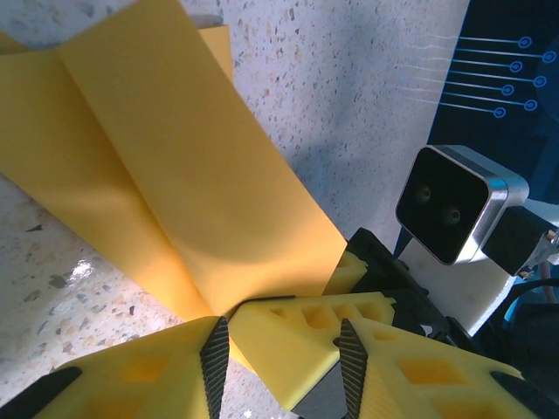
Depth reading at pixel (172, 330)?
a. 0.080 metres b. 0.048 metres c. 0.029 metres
a.
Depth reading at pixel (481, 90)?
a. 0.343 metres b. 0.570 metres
b.
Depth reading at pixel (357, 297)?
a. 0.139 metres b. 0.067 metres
a.
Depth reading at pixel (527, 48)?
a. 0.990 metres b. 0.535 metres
b.
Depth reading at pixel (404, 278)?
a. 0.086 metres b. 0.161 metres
b.
